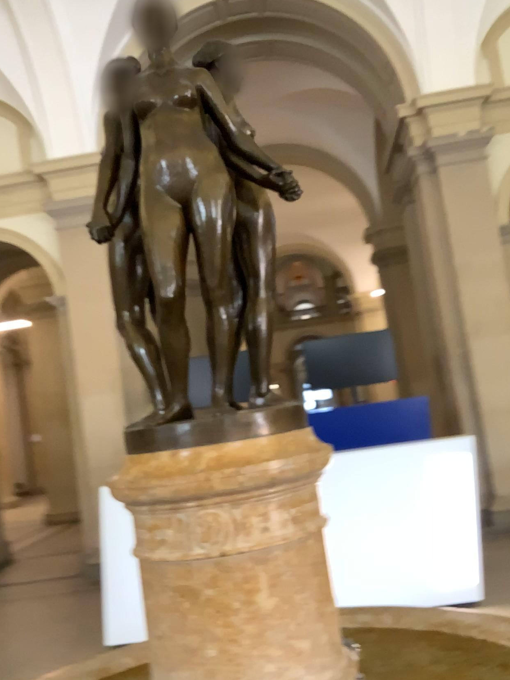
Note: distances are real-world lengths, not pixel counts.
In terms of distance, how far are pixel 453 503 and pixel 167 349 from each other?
3.71 m

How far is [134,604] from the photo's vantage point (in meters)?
2.24

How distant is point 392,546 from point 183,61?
3906 mm

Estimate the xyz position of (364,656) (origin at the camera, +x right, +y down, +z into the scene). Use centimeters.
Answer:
(35, 102, 210)

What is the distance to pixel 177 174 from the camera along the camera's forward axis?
1.44 m

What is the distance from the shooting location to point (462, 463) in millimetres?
4633

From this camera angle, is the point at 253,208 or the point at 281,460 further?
the point at 253,208

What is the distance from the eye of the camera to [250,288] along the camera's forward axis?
5.43ft

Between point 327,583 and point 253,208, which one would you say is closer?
point 327,583

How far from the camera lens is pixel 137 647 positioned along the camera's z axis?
2289mm

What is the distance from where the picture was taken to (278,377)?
1659 mm

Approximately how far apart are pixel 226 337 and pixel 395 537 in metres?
3.64

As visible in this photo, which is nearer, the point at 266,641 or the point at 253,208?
the point at 266,641

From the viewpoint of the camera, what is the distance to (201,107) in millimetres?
1528

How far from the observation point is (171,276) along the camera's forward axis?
4.66 feet

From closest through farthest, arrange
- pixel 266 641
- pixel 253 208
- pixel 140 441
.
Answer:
pixel 266 641
pixel 140 441
pixel 253 208

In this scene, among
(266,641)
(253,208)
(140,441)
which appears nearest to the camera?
(266,641)

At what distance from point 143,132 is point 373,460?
11.8ft

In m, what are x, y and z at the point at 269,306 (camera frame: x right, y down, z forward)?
(0.04, -0.08, 1.67)

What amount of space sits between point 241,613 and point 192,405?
0.45m

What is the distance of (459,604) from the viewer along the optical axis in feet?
7.42

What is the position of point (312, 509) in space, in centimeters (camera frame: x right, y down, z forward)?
(13, 37, 144)

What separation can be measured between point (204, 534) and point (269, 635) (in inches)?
9.6
